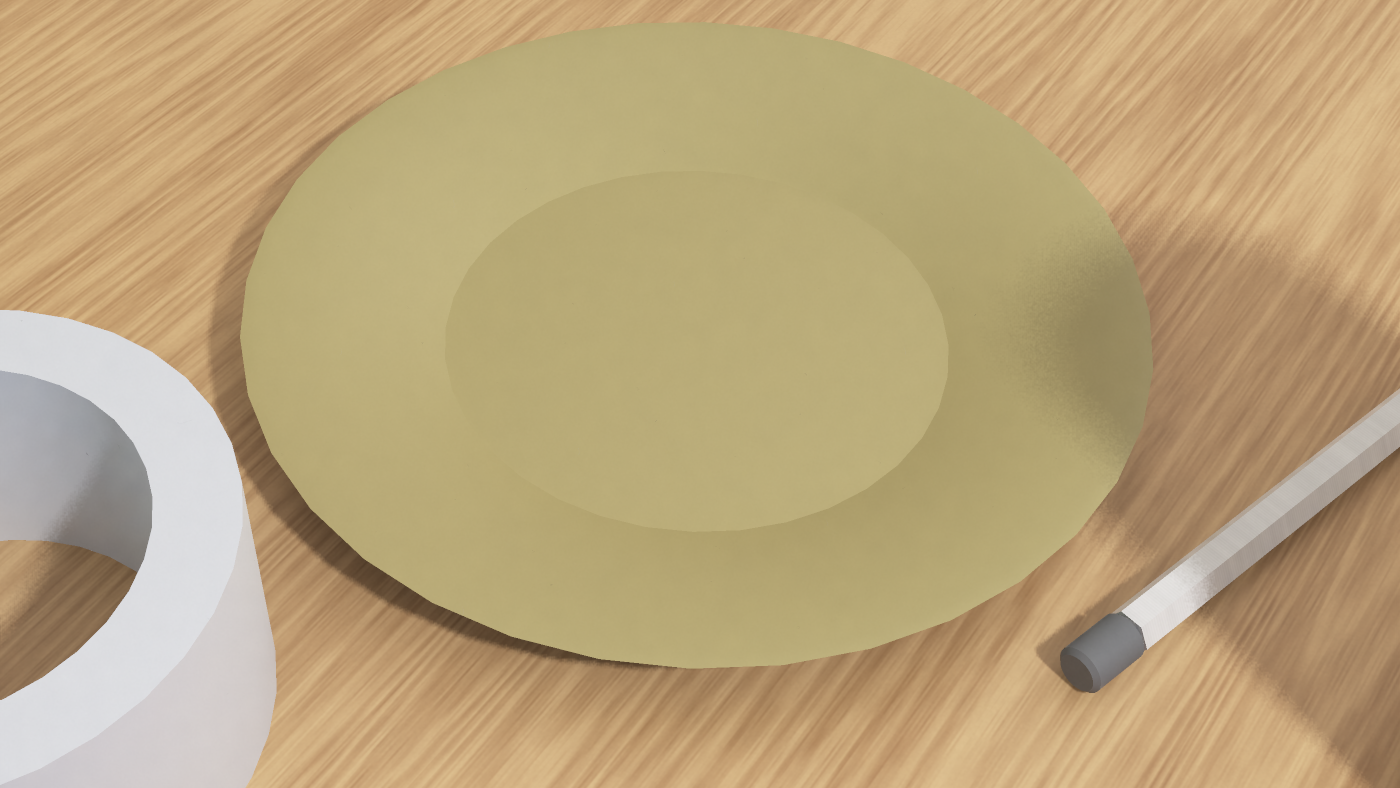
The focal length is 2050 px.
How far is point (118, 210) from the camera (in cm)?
45.9
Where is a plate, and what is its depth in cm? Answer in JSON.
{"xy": [696, 345], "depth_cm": 43.1}
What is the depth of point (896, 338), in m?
0.435
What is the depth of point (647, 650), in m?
0.363
